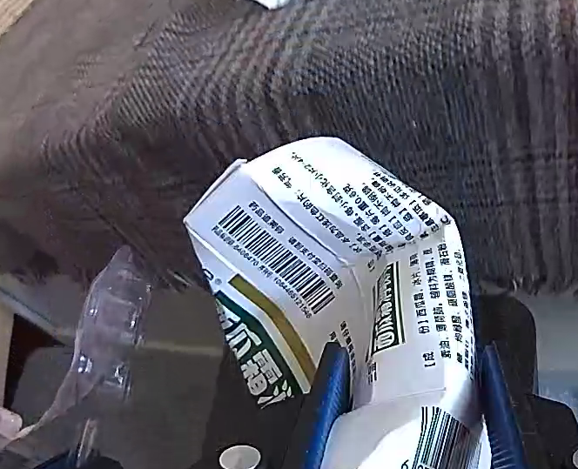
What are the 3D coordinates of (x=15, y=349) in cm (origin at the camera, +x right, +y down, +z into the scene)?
(-47.4, 18.9, 81.4)

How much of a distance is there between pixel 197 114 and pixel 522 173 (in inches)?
5.04

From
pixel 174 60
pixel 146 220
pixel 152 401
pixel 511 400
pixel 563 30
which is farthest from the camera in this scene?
pixel 152 401

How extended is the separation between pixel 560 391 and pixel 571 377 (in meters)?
0.029

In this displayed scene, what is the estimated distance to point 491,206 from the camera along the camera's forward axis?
0.205m

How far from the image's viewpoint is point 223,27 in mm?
238

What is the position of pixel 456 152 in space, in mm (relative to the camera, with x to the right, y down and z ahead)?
(59, -30, 184)

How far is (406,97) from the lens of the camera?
0.555 feet

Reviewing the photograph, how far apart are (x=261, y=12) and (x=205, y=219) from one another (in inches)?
5.00

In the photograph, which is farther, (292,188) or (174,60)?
(174,60)

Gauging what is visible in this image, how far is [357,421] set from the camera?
98mm

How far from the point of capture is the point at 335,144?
0.139 metres

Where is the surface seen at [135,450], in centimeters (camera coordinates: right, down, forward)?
(-20.5, 26.7, 62.3)

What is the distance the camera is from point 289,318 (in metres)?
0.147

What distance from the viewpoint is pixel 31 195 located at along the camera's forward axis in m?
0.314

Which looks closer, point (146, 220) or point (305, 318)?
point (305, 318)

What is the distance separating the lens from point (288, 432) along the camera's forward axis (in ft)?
0.305

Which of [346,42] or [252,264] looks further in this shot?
[346,42]

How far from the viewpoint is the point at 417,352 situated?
10.6 centimetres

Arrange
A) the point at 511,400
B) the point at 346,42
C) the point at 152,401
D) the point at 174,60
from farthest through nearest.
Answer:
the point at 152,401
the point at 174,60
the point at 346,42
the point at 511,400

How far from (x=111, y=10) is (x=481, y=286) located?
1.079 ft

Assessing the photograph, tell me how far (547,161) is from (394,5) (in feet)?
0.260

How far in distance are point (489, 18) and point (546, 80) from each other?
0.086 ft
